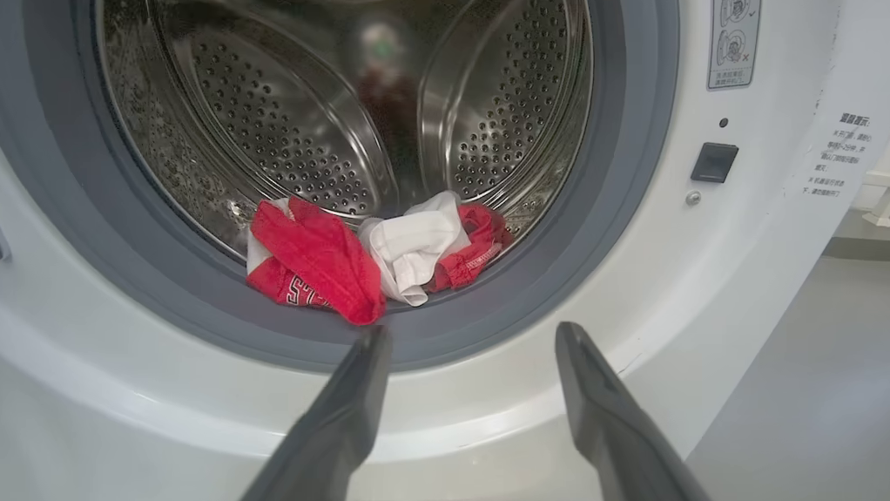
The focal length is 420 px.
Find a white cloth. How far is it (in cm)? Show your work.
Pixel: (407, 240)
Edge pixels: (379, 267), (467, 235)
Apparent size = √((467 - 379)² + (267 - 235)²) = 94 px
Real size ≈ 7.5 cm
Depth = focal length · real size / apparent size = 420 · 7.5 / 94 = 33.5 cm
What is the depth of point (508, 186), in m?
0.58
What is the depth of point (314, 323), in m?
0.30
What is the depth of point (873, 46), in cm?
19.8
